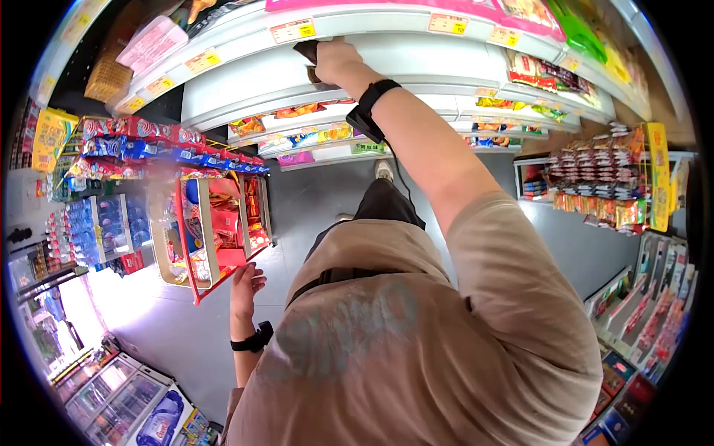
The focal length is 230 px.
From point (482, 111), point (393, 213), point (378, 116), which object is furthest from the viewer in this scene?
point (482, 111)

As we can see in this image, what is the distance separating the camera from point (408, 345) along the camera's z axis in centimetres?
17.0

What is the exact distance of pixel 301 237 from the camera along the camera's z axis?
55.67 inches

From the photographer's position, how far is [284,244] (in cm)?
139.8

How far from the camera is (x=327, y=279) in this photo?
1.114ft

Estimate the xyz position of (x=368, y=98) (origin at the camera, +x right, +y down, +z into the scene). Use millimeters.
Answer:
(17, -150, 274)

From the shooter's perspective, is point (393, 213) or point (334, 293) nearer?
point (334, 293)

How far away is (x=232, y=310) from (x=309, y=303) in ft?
0.76

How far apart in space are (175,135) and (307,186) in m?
1.00

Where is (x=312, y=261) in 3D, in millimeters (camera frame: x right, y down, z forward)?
(-79, 91, 417)

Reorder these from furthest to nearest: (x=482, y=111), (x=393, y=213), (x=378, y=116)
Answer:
(x=482, y=111) > (x=393, y=213) > (x=378, y=116)

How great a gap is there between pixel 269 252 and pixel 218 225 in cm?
58.3

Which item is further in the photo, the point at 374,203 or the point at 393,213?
the point at 374,203

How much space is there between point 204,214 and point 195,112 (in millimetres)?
357

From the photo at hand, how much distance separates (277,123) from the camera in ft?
2.13

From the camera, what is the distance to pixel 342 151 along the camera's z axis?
1202mm

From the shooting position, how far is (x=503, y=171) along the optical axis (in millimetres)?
1469

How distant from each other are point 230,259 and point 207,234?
27.7cm

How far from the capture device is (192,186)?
2.041ft

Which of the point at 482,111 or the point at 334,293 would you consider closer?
the point at 334,293

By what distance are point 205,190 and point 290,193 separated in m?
0.73

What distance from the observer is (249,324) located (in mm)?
419

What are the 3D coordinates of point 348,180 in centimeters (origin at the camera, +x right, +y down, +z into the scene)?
(-4.2, -19.5, 138.4)
